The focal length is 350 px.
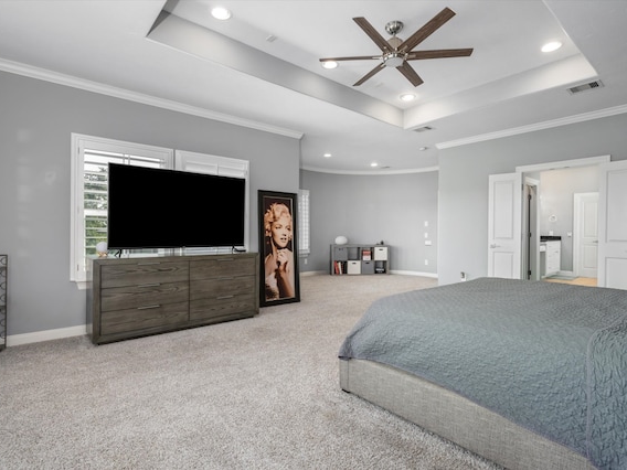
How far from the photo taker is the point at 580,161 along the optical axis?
467 cm

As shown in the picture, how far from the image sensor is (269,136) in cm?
531

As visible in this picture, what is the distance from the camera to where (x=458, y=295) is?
8.11 ft

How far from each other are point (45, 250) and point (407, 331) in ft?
12.1

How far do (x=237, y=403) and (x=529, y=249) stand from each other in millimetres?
5633

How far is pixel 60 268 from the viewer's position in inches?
144

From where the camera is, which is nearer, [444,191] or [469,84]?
[469,84]

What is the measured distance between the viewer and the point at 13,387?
2510mm

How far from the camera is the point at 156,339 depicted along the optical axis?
3631 mm

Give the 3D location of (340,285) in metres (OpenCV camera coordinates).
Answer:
(0.57, 1.04, 7.20)

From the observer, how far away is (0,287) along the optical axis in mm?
3378

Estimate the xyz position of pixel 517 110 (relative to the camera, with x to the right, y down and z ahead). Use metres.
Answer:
(2.66, -1.62, 4.49)

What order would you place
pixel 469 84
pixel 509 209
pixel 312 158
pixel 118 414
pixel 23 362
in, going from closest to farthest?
pixel 118 414 < pixel 23 362 < pixel 469 84 < pixel 509 209 < pixel 312 158

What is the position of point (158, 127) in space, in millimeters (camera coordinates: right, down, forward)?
(-1901, -1322, 4290)

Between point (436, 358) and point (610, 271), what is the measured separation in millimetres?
4088

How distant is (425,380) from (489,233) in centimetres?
440

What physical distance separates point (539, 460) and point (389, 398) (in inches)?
31.2

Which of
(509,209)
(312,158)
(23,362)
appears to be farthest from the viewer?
(312,158)

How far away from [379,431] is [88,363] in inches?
98.0

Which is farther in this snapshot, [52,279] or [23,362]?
[52,279]

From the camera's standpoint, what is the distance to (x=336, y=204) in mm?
9288

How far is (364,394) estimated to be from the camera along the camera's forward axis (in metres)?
2.21

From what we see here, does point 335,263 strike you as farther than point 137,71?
Yes
